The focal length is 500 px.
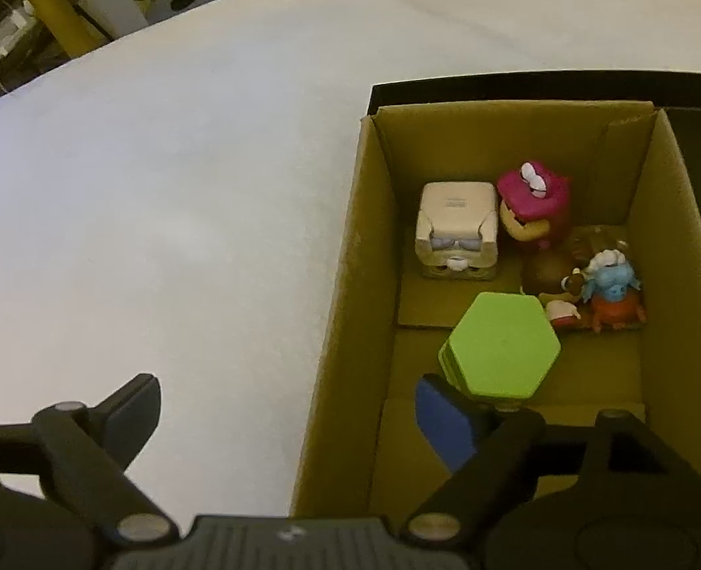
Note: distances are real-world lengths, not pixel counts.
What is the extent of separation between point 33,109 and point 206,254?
56.7 cm

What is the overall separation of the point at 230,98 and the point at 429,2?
0.24 metres

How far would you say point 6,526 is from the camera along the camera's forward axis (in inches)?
1.93

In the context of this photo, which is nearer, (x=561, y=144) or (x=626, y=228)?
(x=561, y=144)

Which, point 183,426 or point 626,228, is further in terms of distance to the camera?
point 183,426

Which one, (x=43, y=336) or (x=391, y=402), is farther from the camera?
(x=43, y=336)

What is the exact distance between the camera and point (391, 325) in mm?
269

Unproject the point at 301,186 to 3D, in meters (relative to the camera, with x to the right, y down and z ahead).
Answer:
(-0.037, -0.076, 0.377)

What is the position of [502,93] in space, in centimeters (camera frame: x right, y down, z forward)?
(11.5, -13.8, 33.7)

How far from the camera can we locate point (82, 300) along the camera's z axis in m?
0.38

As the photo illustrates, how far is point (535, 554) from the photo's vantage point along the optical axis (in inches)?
2.16

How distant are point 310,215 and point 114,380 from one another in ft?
0.62

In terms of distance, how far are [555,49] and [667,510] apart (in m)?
0.43

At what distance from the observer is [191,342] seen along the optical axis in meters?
0.33

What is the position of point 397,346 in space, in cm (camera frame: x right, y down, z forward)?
(2.6, 3.4, 27.4)

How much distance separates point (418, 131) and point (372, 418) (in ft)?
0.48

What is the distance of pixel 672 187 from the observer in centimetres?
19.2

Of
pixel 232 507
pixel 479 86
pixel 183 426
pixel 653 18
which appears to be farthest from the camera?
pixel 653 18

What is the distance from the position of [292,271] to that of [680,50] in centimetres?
40.4

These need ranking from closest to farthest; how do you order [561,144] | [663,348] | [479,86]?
[663,348] → [561,144] → [479,86]

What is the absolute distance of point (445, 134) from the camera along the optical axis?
0.24 metres

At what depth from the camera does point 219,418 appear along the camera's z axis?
0.955ft

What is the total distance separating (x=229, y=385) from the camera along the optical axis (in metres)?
0.30
